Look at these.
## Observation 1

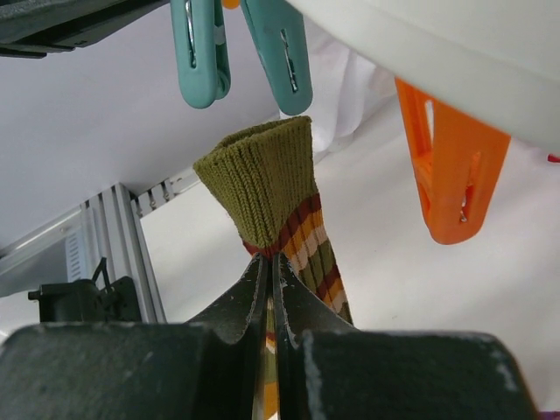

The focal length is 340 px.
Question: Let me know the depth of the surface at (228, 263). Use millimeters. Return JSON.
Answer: {"answer_mm": 502}

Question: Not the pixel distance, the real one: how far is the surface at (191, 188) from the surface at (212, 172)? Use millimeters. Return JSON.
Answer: {"answer_mm": 482}

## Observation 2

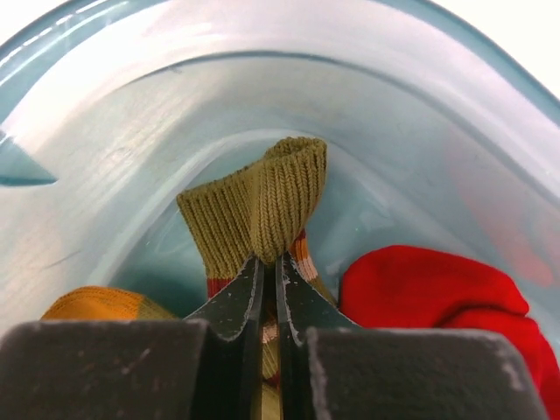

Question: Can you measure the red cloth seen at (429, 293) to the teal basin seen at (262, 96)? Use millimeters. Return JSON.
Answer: {"answer_mm": 106}

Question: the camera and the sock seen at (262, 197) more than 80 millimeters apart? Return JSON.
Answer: {"answer": true}

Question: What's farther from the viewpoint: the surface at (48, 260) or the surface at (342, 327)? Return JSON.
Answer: {"answer": "surface at (48, 260)"}

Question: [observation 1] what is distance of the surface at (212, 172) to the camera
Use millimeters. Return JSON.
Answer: {"answer_mm": 135}

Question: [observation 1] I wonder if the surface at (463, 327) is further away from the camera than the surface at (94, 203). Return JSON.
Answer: {"answer": false}

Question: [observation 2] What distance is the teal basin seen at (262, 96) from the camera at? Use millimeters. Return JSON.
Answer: {"answer_mm": 139}

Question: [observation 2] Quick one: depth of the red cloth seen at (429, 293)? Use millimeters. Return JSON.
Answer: {"answer_mm": 142}

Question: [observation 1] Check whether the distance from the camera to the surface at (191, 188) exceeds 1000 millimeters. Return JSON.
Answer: {"answer": false}

